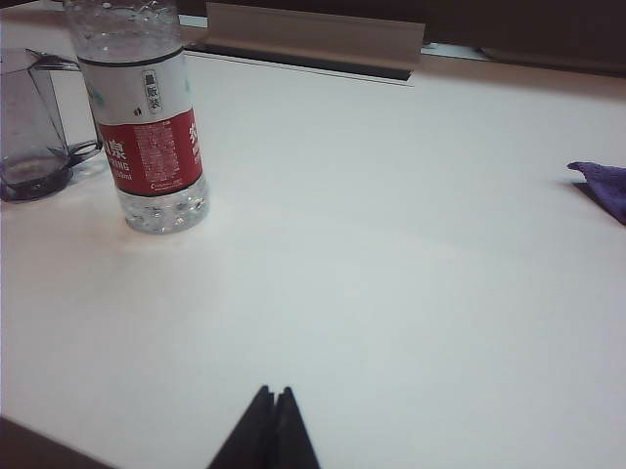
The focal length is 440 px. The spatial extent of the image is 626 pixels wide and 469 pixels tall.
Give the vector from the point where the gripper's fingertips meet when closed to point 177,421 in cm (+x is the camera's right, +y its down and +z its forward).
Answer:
(-6.0, 5.5, 12.3)

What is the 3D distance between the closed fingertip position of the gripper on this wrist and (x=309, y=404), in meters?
0.14

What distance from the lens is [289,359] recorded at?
24.8 cm

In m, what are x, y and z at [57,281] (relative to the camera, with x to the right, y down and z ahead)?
(-0.172, 0.032, 0.294)

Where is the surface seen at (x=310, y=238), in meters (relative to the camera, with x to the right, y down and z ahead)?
(-0.006, 0.004, 0.333)

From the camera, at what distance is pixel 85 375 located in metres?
0.24

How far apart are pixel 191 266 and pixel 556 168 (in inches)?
13.54

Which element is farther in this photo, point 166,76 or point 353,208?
point 353,208

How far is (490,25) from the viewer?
2.145ft

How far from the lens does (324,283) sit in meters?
0.30

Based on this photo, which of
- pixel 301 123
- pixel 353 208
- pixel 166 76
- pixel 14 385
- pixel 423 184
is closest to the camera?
pixel 14 385

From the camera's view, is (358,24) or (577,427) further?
(358,24)

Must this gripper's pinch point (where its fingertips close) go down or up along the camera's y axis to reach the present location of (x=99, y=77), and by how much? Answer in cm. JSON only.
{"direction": "up", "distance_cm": 12.9}

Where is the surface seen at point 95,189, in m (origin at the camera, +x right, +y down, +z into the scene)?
(-0.191, -0.038, 0.383)

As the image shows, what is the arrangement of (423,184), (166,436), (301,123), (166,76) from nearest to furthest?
(166,436), (166,76), (423,184), (301,123)

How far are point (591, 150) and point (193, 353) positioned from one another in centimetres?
43.0

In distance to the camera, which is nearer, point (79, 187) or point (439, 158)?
point (79, 187)

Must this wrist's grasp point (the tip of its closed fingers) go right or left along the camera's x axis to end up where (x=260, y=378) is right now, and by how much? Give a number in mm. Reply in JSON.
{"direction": "left", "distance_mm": 22}

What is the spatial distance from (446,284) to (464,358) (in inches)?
2.31

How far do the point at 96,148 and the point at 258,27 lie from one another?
16.73 inches

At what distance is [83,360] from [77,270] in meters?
0.08

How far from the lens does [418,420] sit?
0.724ft

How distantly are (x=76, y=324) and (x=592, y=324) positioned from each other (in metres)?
0.31

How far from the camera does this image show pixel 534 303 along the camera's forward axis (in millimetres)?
285

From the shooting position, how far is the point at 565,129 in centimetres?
49.5

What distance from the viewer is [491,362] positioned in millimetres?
248

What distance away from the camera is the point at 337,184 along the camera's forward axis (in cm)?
39.6
